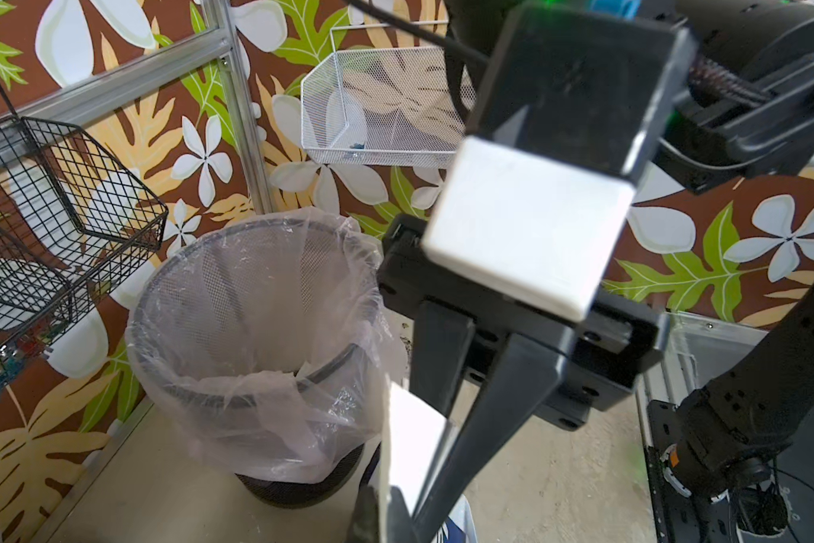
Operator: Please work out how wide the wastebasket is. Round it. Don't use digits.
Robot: twenty centimetres
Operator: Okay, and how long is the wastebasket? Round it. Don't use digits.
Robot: thirty-three centimetres
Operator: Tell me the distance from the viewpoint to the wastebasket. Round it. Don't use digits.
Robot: fifty-three centimetres
